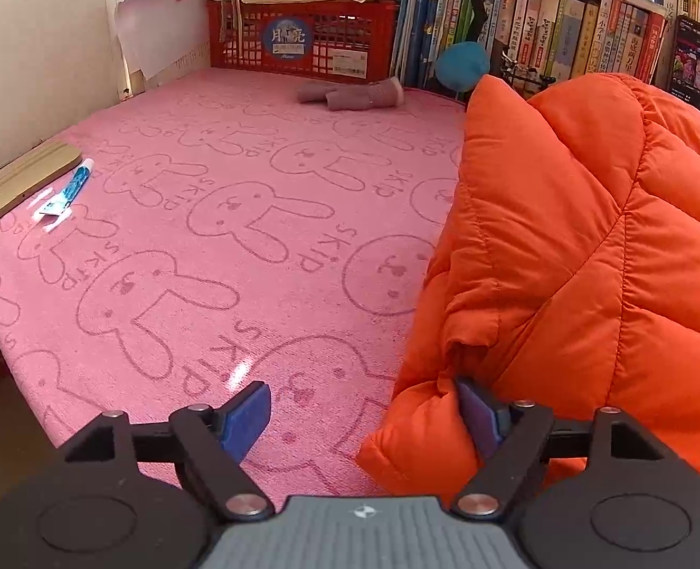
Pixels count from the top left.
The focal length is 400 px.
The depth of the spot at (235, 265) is 24.0 centimetres.
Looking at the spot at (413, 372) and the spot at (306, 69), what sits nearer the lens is the spot at (413, 372).
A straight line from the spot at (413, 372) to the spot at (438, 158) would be 27.2 centimetres long.
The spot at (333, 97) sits 43.9 centimetres from the camera.
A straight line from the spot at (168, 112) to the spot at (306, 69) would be 23.4 centimetres long.
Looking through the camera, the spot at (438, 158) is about 36.3 centimetres away.
